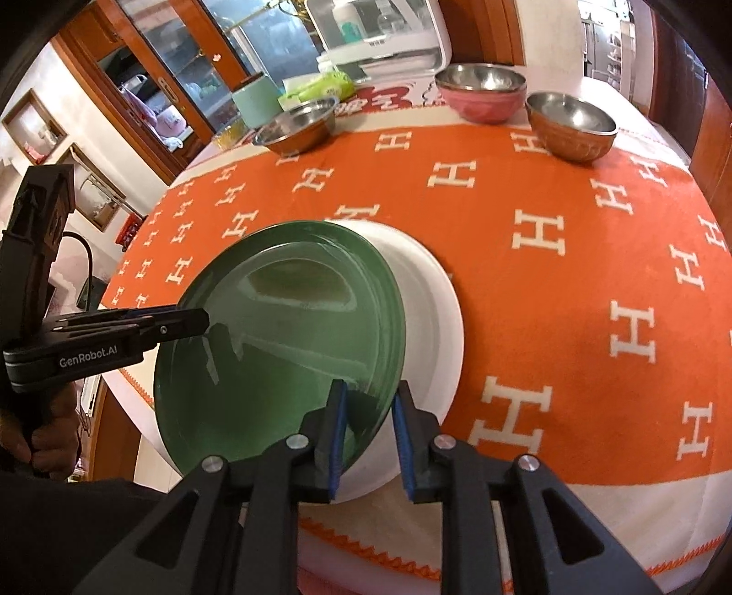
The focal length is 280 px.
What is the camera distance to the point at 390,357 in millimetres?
119

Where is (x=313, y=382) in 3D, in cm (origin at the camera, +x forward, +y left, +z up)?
(14.2, 2.8, -3.5)

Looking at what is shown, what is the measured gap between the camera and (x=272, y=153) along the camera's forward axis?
1.354 ft

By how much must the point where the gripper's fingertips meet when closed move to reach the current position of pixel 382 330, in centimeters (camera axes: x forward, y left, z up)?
(0.2, -0.6, 3.0)

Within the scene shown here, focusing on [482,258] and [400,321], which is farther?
[482,258]

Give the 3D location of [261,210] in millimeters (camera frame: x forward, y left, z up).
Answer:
(326, 136, 136)

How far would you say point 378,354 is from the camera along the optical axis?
12.7 cm

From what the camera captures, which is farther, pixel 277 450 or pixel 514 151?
pixel 514 151

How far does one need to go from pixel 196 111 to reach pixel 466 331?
49.85 inches

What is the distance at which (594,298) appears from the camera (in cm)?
15.4

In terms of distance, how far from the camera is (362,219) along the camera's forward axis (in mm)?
257

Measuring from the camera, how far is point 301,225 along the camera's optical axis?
17.1 cm

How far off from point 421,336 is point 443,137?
264 millimetres

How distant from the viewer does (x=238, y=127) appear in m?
0.527

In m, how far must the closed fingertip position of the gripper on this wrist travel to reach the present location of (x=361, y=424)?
0.021

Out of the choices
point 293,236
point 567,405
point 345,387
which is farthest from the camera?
point 293,236

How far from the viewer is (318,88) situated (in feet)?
1.326

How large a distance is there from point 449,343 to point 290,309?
99mm

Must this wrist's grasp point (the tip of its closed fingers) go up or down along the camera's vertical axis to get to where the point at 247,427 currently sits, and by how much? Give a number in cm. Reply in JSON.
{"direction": "down", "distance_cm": 2.8}

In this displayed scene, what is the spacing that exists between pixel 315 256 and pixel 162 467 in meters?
1.627

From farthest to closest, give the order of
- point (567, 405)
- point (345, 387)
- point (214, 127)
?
point (214, 127), point (567, 405), point (345, 387)

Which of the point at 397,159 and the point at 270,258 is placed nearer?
the point at 270,258

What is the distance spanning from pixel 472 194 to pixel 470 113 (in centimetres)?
14.4

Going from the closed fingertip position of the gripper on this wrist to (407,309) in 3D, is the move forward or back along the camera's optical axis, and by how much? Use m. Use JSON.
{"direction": "forward", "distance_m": 0.058}

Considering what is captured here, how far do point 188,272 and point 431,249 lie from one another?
320mm

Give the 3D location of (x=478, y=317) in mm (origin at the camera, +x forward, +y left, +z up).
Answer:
(180, -76, -2)

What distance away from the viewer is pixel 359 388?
0.125 m
